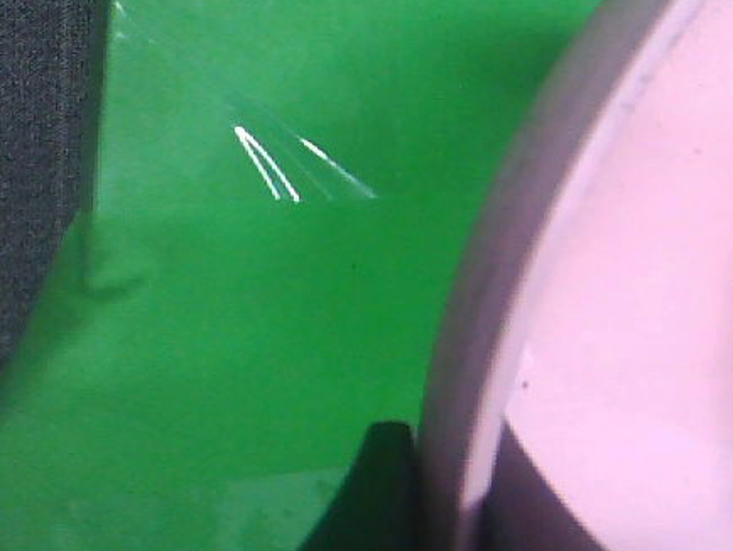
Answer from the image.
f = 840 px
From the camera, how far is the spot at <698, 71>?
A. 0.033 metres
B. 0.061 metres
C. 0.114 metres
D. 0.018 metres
C
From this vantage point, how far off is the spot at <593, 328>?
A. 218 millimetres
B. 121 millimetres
B
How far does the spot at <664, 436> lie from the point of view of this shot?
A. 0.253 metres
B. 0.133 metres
B
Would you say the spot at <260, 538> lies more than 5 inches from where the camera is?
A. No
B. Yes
B
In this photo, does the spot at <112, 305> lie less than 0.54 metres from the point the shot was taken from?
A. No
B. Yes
B
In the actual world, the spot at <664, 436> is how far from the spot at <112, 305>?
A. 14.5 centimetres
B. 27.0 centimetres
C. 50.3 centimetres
A
